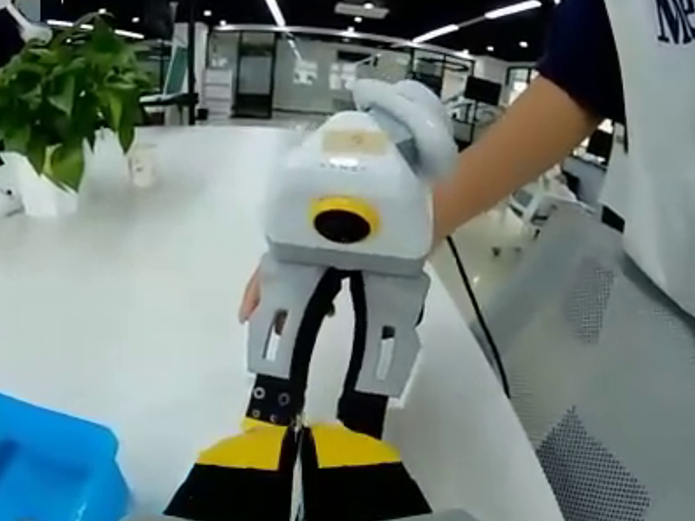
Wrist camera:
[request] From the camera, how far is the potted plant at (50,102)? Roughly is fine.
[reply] About 35 centimeters
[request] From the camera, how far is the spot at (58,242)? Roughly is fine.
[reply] About 41 centimeters
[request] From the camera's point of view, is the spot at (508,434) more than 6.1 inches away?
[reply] Yes
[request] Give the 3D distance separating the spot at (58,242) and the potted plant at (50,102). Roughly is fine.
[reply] About 20 centimeters
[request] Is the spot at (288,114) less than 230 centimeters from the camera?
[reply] No
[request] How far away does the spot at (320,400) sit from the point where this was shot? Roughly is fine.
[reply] About 26 centimeters
